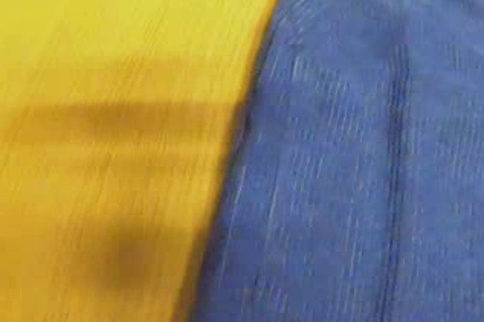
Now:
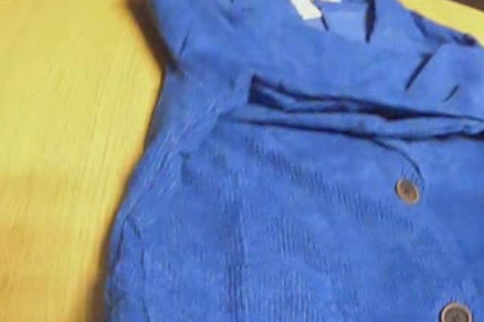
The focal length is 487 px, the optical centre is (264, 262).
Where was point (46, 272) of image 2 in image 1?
[184, 89]
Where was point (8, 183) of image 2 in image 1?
[148, 8]
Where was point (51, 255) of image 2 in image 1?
[191, 72]
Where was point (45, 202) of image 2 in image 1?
[190, 23]
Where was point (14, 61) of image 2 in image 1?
out of view
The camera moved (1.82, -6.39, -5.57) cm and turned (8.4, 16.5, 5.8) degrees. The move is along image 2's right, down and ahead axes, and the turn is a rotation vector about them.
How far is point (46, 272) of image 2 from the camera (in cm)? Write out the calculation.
In image 1: (184, 89)
Lens distortion: too large to triangulate
Estimated depth: about 27.2 cm
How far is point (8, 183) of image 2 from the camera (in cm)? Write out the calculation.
In image 1: (148, 8)
Lens distortion: too large to triangulate
Estimated depth: about 29.3 cm
